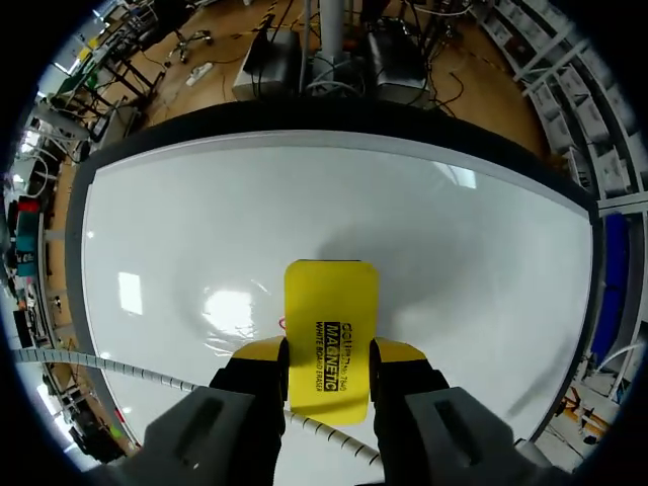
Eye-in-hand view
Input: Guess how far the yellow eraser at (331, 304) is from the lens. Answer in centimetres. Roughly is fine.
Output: About 10 centimetres.
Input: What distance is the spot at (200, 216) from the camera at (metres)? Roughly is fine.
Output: About 0.16 metres.
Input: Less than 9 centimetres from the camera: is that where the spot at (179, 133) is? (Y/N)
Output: N.
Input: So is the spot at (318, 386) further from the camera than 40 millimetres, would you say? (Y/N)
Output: Y.
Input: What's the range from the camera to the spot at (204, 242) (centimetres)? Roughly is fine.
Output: About 16 centimetres.
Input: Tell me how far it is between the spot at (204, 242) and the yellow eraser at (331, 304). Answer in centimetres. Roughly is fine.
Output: About 12 centimetres.
